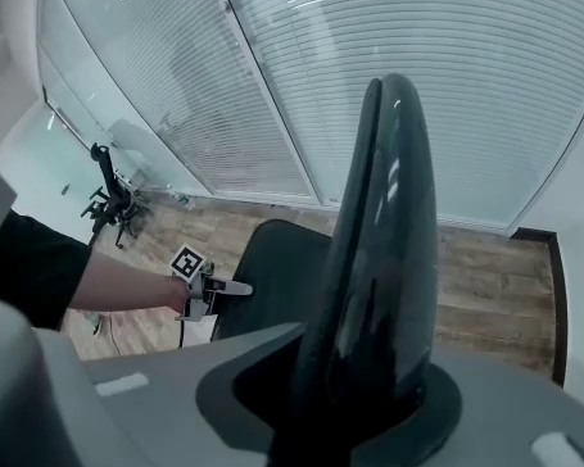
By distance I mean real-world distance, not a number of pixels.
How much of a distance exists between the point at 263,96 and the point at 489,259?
131.7 cm

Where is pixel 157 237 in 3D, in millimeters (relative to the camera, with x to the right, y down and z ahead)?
(-1427, 52, 1941)

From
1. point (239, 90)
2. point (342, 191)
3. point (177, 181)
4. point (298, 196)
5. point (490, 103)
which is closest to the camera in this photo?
point (490, 103)

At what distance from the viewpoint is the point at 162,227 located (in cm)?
199.0

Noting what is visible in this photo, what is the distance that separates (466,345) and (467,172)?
0.758 meters

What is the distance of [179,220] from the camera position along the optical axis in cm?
190.2

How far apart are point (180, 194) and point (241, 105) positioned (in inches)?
53.74

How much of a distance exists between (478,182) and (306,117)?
78.0cm

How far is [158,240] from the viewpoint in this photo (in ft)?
6.241

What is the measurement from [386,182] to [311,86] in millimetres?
738

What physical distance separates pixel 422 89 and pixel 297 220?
1000 mm

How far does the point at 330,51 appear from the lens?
0.459m

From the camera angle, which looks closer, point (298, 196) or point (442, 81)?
point (442, 81)

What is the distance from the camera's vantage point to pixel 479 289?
626mm

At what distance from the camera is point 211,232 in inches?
62.15

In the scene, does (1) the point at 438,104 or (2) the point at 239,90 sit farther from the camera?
(2) the point at 239,90

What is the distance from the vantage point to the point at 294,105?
696mm

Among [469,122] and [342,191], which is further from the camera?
[342,191]

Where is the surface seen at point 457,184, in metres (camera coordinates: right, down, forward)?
(0.695, -0.215, 0.619)

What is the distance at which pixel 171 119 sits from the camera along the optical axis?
107.7 cm

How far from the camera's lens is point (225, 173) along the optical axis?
55.53 inches

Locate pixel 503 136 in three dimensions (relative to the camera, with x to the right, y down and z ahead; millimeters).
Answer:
(681, -332, 358)

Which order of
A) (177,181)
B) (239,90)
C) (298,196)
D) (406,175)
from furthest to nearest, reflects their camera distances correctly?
(177,181)
(298,196)
(239,90)
(406,175)
